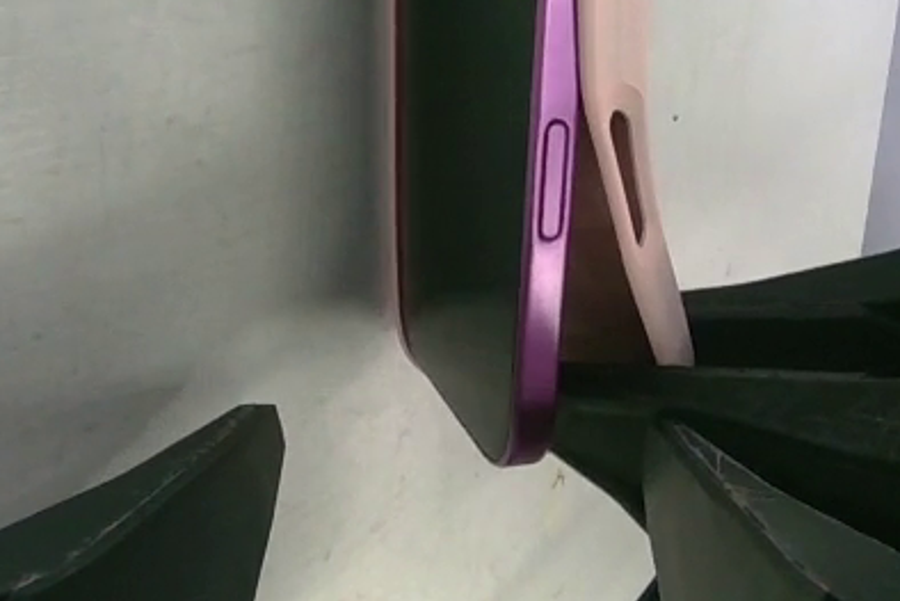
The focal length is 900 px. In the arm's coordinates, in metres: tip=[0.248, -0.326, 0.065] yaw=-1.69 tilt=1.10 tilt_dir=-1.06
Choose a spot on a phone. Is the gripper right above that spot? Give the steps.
Phone: at (485, 49)
Where the gripper would land: (254, 371)
Error right in the image ~ 0.014 m
Error up in the image ~ 0.060 m
Image right, in the arm's axes = (cos(yaw), sin(yaw)) = (cos(-1.69), sin(-1.69)) = (-0.119, -0.993)
Image up, in the arm's axes = (-sin(yaw), cos(yaw)) = (0.993, -0.119)
Move = error right * image right + error up * image up = 0.014 * (-0.119, -0.993) + 0.060 * (0.993, -0.119) = (0.058, -0.021) m
Goal = tip + move = (0.248, -0.326) + (0.058, -0.021) = (0.306, -0.347) m
Distance to move = sqrt(0.058**2 + (-0.021)**2) = 0.062 m
Lined up (within 0.02 m)? 0.062 >= 0.02, so no
